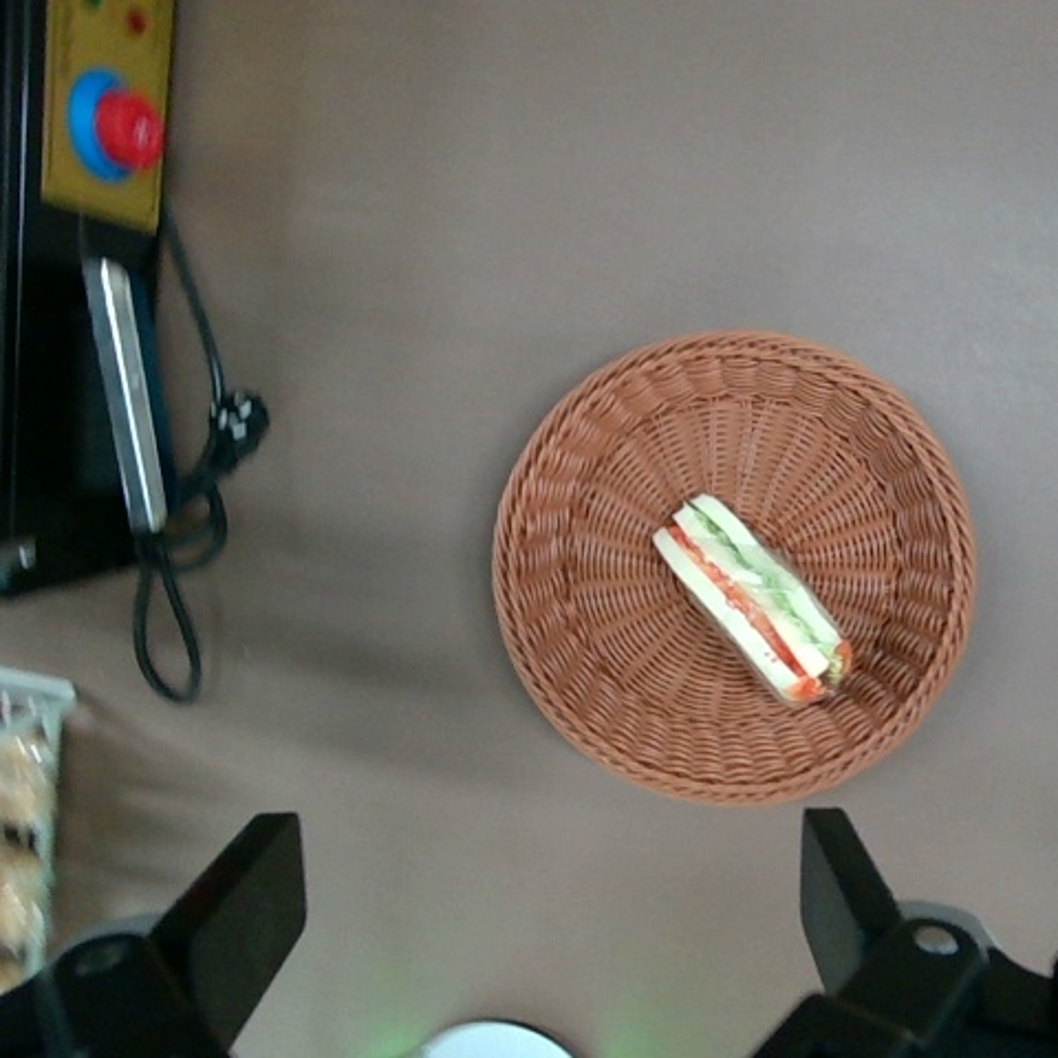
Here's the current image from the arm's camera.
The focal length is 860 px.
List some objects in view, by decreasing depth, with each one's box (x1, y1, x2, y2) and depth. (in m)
1. brown wicker basket: [494, 333, 974, 805], 0.545 m
2. wrapped sandwich: [652, 496, 851, 703], 0.468 m

